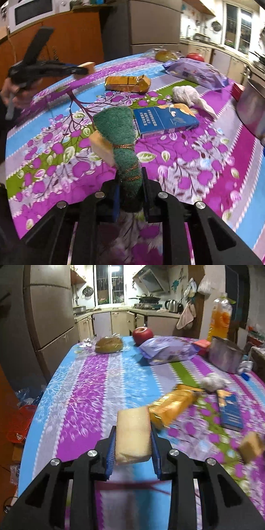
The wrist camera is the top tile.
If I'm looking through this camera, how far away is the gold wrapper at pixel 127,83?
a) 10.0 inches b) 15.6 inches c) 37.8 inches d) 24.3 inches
a)
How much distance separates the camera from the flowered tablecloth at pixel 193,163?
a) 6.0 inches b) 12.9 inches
a)
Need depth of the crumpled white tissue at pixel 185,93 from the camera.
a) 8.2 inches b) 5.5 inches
a)
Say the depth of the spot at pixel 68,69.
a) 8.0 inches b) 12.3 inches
a)
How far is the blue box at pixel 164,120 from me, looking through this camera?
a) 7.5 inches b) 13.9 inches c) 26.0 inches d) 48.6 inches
a)
